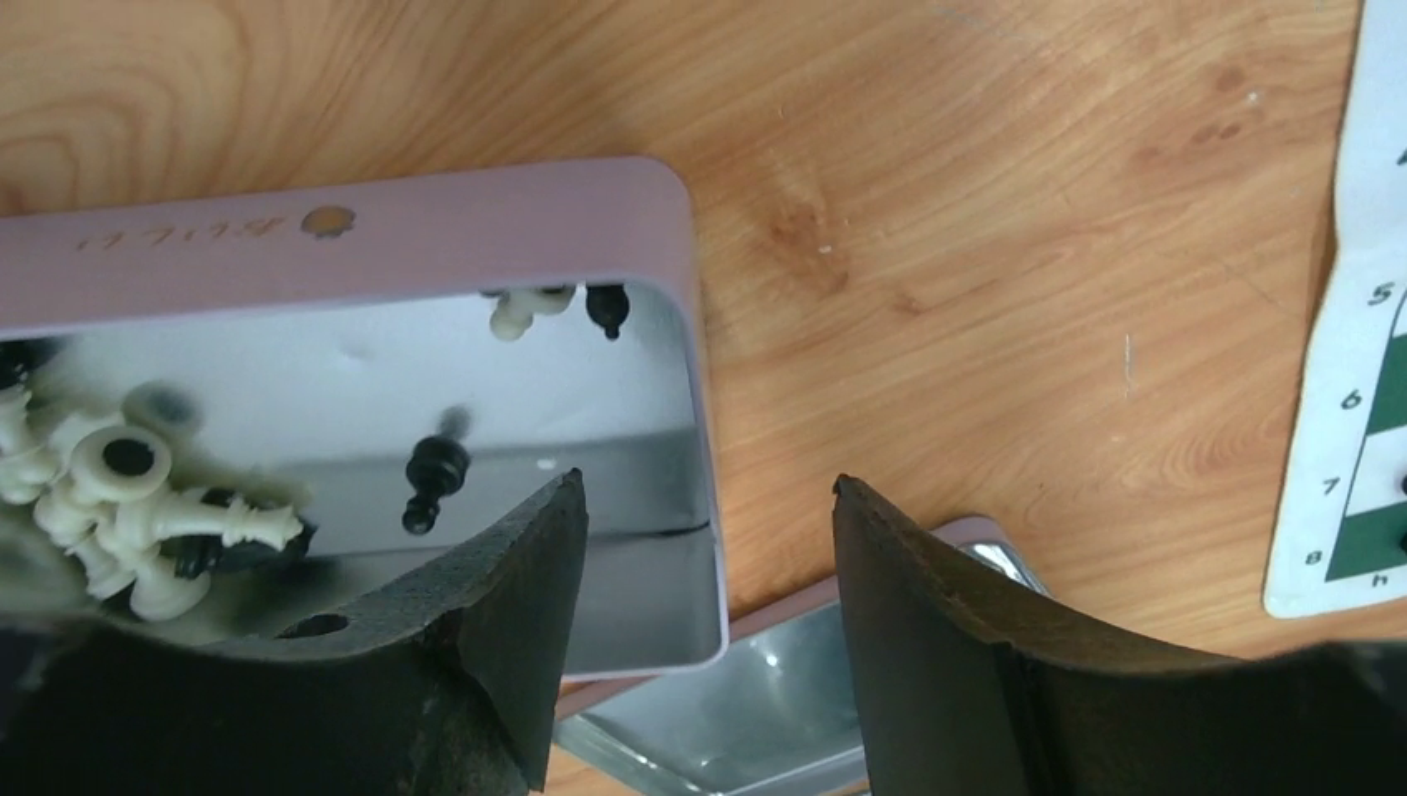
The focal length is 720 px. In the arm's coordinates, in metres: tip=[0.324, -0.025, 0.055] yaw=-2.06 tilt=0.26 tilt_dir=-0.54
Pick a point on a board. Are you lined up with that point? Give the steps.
Board: at (1336, 571)
Going straight down, the gripper lands at: (708, 368)
Offset right in the image ≈ 0.220 m
Offset up in the image ≈ -0.088 m
Image right, in the arm's axes = (cos(yaw), sin(yaw)) = (cos(-2.06), sin(-2.06)) = (-0.470, -0.883)
Image up, in the arm's axes = (-sin(yaw), cos(yaw)) = (0.883, -0.470)
Move = offset right × image right + offset up × image up = 0.220 × (-0.470, -0.883) + (-0.088) × (0.883, -0.470) = (-0.181, -0.153) m
Goal = tip + move = (0.324, -0.025) + (-0.181, -0.153) = (0.143, -0.178) m
Distance to move = √((-0.181)² + (-0.153)²) = 0.237 m
Lined up (within 0.02 m)? 0.237 ≥ 0.02, so no
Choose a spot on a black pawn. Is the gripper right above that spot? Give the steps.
Black pawn: at (437, 465)
Going straight down, the gripper lands at: (708, 368)
Offset right in the image ≈ -0.072 m
Offset up in the image ≈ -0.026 m
Image right, in the arm's axes = (cos(yaw), sin(yaw)) = (cos(-2.06), sin(-2.06)) = (-0.470, -0.883)
Image up, in the arm's axes = (-sin(yaw), cos(yaw)) = (0.883, -0.470)
Move = offset right × image right + offset up × image up = -0.072 × (-0.470, -0.883) + (-0.026) × (0.883, -0.470) = (0.011, 0.076) m
Goal = tip + move = (0.324, -0.025) + (0.011, 0.076) = (0.335, 0.051) m
Distance to move = √(0.011² + 0.076²) = 0.077 m
Lined up (within 0.02 m)? 0.077 ≥ 0.02, so no
